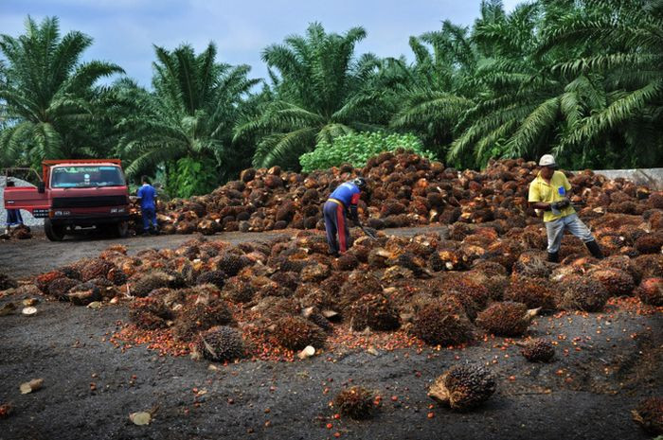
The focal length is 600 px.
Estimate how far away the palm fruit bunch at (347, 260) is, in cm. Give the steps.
Opposite edges: (333, 263), (359, 263)
Actual size ≈ 38.6 cm
Size in the image = 359 - 333 = 26 px
Depth = focal length * actual size / size in the image = 600 * 38.6 / 26 = 890.8 cm
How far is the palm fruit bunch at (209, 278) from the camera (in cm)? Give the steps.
Opposite edges: (197, 276), (225, 281)
Actual size ≈ 37.0 cm
Size in the image = sqrt((225 - 197)^2 + (281 - 276)^2) = 28 px
Depth = focal length * actual size / size in the image = 600 * 37.0 / 28 = 792.9 cm
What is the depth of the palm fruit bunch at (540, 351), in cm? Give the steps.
Opposite edges: (521, 350), (555, 350)
Actual size ≈ 29.8 cm
Size in the image = 555 - 521 = 34 px
Depth = focal length * actual size / size in the image = 600 * 29.8 / 34 = 525.9 cm
